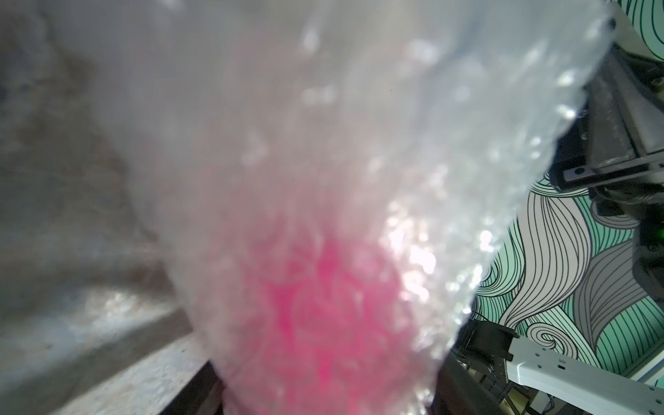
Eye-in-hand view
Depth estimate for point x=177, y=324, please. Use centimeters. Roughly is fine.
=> The camera is 9 centimeters from point x=177, y=324.
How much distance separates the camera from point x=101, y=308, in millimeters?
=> 66 millimeters or so.
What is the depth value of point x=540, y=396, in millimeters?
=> 360 millimeters or so.
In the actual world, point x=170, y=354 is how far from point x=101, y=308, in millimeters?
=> 34 millimeters or so.
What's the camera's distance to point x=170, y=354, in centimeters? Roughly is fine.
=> Point x=170, y=354 sits about 9 centimeters away.
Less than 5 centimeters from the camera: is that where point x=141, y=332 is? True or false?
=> False.
